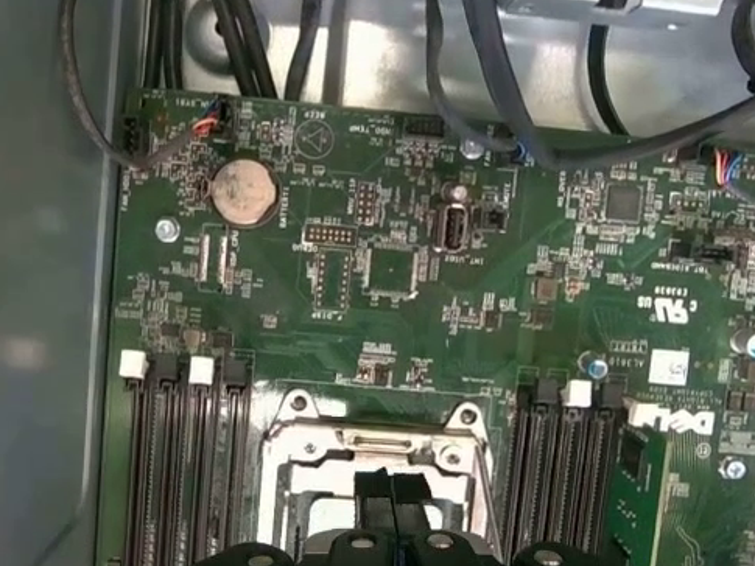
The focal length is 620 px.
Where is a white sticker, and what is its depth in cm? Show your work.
Position in the image: (670, 364)
Opposite edges: (649, 366), (686, 369)
Size in pixels = √((686 − 649)² + (369 − 366)²) = 37 px
Physical size ≈ 1.3 cm
Distance = focal length × physical size / size in pixels = 620 × 1.3 / 37 = 21.8 cm
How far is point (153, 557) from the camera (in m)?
0.20
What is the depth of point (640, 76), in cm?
21.5
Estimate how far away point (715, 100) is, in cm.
21.7
